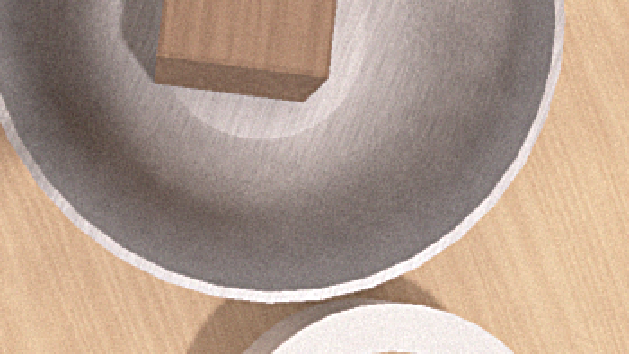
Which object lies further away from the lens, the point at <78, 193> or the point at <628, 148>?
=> the point at <628, 148>
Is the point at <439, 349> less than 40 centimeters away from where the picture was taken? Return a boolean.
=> true
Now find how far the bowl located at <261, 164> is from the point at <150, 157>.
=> approx. 3.7 centimeters
